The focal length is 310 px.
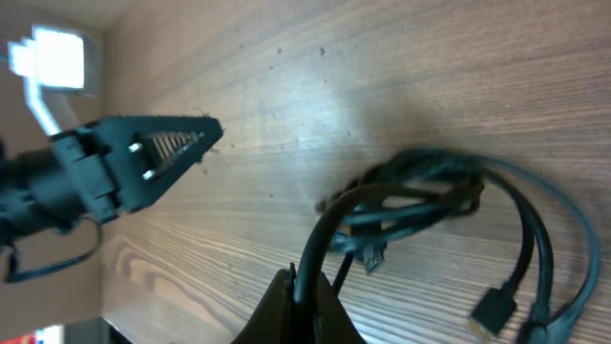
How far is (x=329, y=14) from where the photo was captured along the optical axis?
344mm

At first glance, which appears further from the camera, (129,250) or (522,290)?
(129,250)

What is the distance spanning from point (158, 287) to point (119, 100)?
1.519 feet

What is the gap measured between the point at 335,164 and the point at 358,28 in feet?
0.47

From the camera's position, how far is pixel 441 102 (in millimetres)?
264

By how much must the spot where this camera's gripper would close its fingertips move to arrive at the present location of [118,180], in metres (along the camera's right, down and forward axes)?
(-0.124, -0.029, 0.114)

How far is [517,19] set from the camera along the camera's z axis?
0.23 m

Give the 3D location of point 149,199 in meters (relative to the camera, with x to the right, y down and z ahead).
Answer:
(-0.108, 0.020, 0.218)

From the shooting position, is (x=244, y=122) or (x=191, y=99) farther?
(x=191, y=99)

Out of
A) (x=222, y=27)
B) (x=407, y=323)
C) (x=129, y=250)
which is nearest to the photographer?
(x=407, y=323)

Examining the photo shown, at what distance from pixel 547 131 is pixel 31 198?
0.36 meters

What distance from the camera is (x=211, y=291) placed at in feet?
1.60

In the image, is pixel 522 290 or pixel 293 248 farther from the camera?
pixel 293 248

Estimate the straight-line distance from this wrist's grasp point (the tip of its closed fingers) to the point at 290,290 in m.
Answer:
0.02

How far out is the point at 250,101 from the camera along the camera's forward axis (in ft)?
1.41

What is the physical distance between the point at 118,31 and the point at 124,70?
0.398 ft

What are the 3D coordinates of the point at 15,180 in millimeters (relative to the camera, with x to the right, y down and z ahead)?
(-191, 6, 204)

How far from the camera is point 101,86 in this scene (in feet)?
2.79

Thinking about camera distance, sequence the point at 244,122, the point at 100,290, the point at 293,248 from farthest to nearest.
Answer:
the point at 100,290, the point at 244,122, the point at 293,248

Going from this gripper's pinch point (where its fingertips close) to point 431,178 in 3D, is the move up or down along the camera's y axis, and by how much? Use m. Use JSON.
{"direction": "up", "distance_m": 0.029}

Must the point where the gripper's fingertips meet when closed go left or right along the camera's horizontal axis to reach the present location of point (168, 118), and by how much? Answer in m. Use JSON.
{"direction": "left", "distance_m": 0.096}

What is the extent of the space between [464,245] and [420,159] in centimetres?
7.9

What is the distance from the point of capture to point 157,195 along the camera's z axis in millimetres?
221

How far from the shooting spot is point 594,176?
0.659ft

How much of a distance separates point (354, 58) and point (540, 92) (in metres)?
0.17

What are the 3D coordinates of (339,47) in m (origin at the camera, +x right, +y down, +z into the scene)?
(0.040, -0.134, 0.335)

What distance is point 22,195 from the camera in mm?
204
